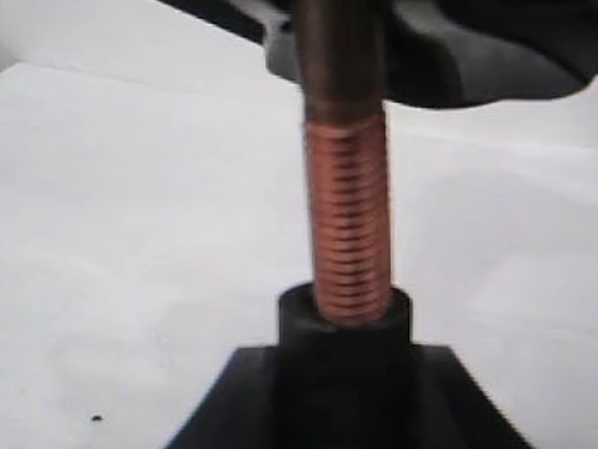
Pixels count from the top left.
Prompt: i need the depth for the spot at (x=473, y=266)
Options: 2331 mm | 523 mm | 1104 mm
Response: 523 mm

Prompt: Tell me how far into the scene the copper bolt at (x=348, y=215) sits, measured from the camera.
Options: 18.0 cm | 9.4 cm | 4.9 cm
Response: 9.4 cm

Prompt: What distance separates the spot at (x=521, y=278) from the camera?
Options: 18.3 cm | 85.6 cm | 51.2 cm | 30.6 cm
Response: 51.2 cm

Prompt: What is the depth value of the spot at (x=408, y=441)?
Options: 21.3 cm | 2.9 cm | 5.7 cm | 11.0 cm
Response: 11.0 cm

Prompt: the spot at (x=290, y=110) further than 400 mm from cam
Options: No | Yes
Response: Yes

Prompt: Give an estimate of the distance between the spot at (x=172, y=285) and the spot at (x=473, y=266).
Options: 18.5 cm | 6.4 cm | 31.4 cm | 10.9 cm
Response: 18.5 cm

